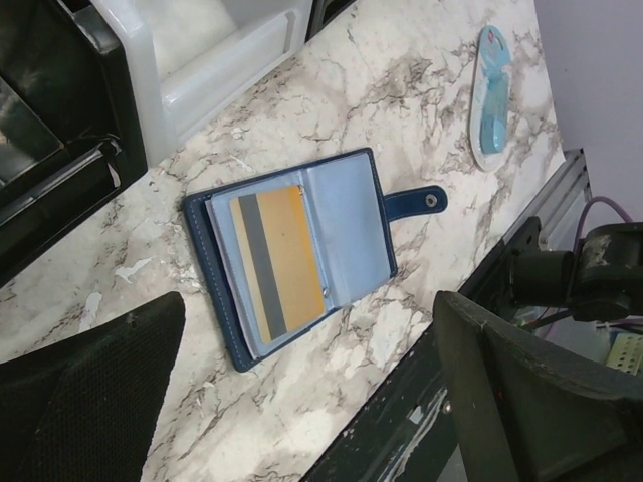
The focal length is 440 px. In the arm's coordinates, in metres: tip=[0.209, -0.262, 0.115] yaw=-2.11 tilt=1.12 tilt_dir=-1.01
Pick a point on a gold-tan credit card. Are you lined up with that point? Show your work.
Gold-tan credit card: at (279, 259)
Going straight down, the gripper lands at: (172, 290)
Gap right in the image ≈ 0.062 m
Gap up in the image ≈ 0.017 m
Image right, in the arm's axes = (cos(yaw), sin(yaw)) = (cos(-2.11), sin(-2.11)) = (-0.513, -0.858)
Image up, in the arm's axes = (-sin(yaw), cos(yaw)) = (0.858, -0.513)
Move = gap right × image right + gap up × image up = 0.062 × (-0.513, -0.858) + 0.017 × (0.858, -0.513) = (-0.017, -0.062) m
New position = tip + move = (0.209, -0.262) + (-0.017, -0.062) = (0.192, -0.324) m
Distance to move = √((-0.017)² + (-0.062)²) = 0.064 m
Lined up (within 0.02 m)? 0.064 ≥ 0.02, so no
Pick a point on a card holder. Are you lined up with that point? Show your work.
Card holder: at (356, 215)
Going straight down, the gripper lands at: (172, 290)
Gap right in the image ≈ 0.130 m
Gap up in the image ≈ 0.050 m
Image right, in the arm's axes = (cos(yaw), sin(yaw)) = (cos(-2.11), sin(-2.11)) = (-0.513, -0.858)
Image up, in the arm's axes = (-sin(yaw), cos(yaw)) = (0.858, -0.513)
Move = gap right × image right + gap up × image up = 0.130 × (-0.513, -0.858) + 0.050 × (0.858, -0.513) = (-0.024, -0.137) m
New position = tip + move = (0.209, -0.262) + (-0.024, -0.137) = (0.185, -0.399) m
Distance to move = √((-0.024)² + (-0.137)²) = 0.139 m
Lined up (within 0.02 m)? 0.139 ≥ 0.02, so no
